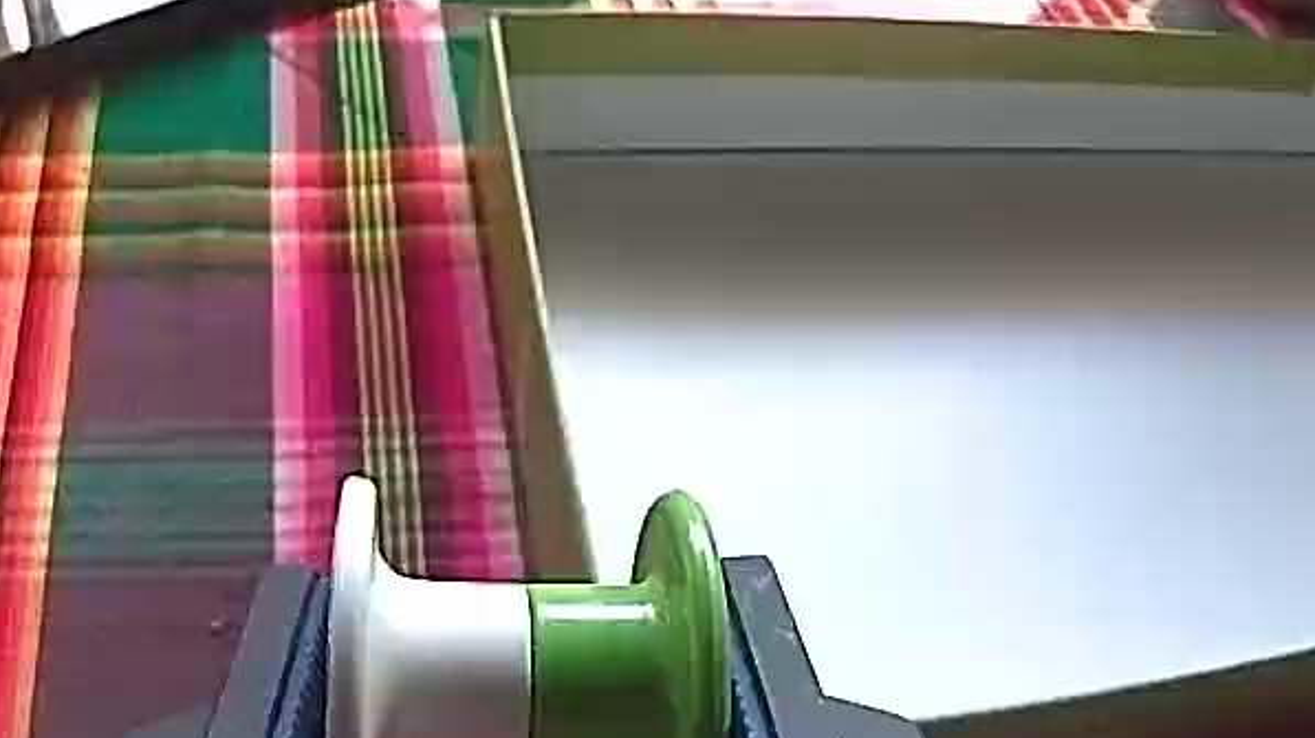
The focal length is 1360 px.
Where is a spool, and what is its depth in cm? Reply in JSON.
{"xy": [540, 681], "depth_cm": 10.2}
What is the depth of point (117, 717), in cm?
18.7
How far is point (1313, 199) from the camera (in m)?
0.293
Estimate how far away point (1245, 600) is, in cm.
21.4
